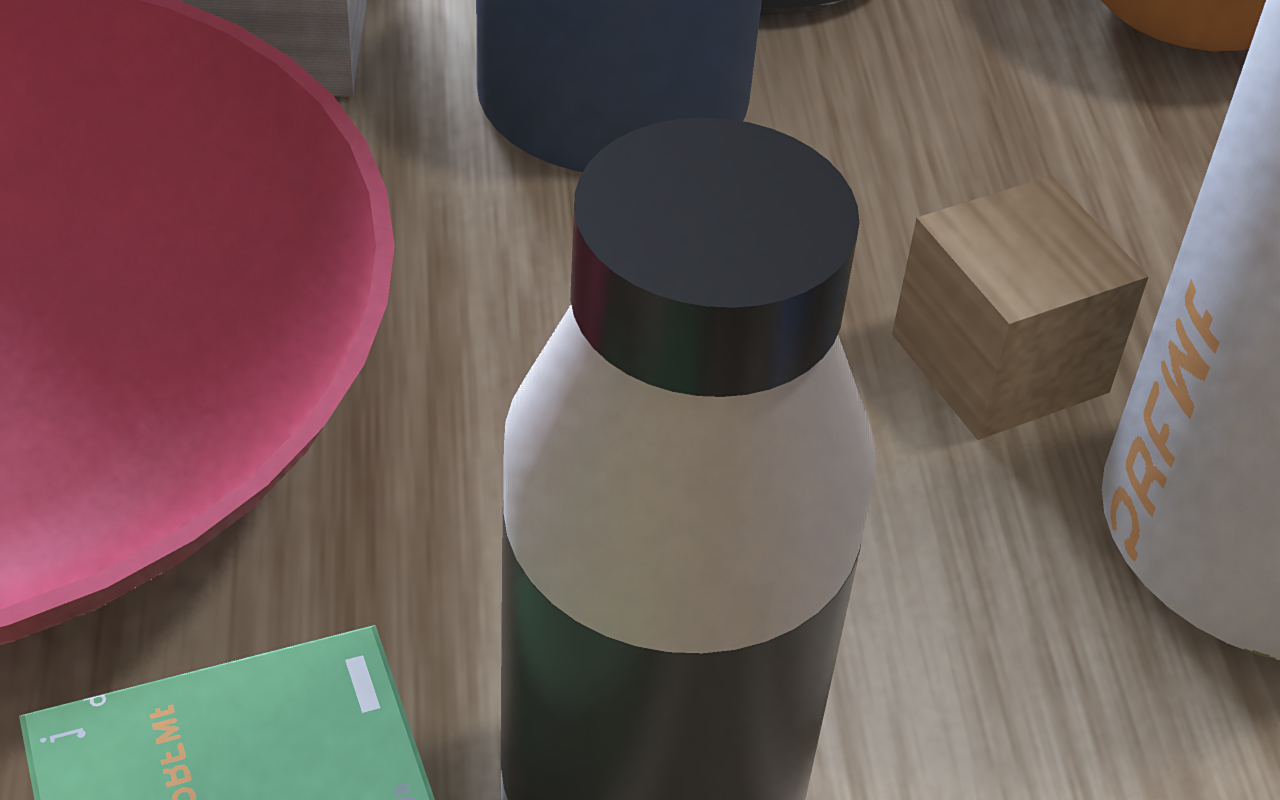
Operator: Which one is closer to the lens, the bottle near (685, 478) or the block near (1016, 305), in this image? Answer in a sentence.
Robot: Weighing the bottle near (685, 478) against the block near (1016, 305) for camera distance, the nearer is the bottle.
Operator: Report the depth value at the spot at (184, 577). Answer in a sentence.
Robot: In this image, the depth of the spot at (184, 577) is roughly 31.7 cm.
Operator: What's the z-distance of the spot at (560, 675) from the camera? Answer in a sentence.
Robot: The scene depth at the spot at (560, 675) is 23.7 cm.
Operator: Give the depth of the spot at (377, 794) relative to the camera. Answer in a sentence.
Robot: Measured from the camera, the spot at (377, 794) is 25.5 cm away.
Operator: How far apart, point to point, are the block near (1016, 305) and the bottle near (685, 478)? Answer in a sentence.
Robot: The block near (1016, 305) and the bottle near (685, 478) sit about 13.5 cm from each other.
